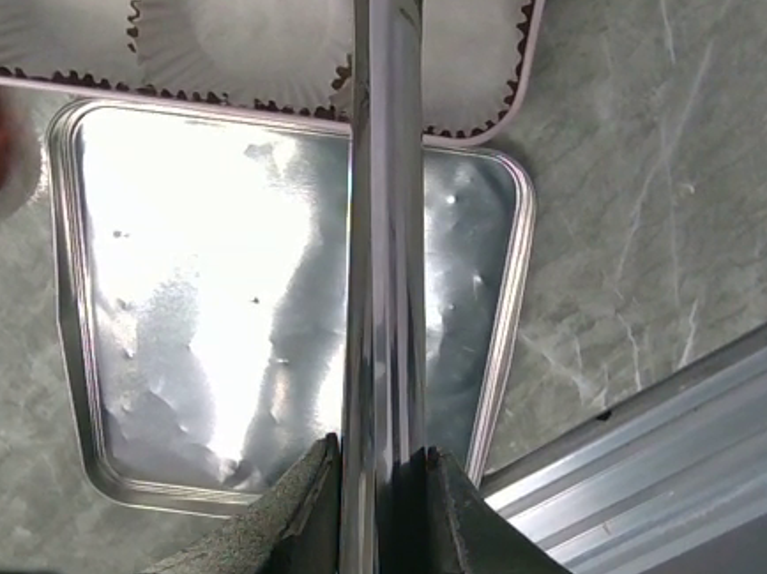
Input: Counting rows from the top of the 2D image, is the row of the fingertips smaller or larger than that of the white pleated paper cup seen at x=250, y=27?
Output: The row number is larger for the fingertips.
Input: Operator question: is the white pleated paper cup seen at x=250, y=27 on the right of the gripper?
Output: no
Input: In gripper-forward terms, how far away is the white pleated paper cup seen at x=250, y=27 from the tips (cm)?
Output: Estimated 15.8 centimeters.
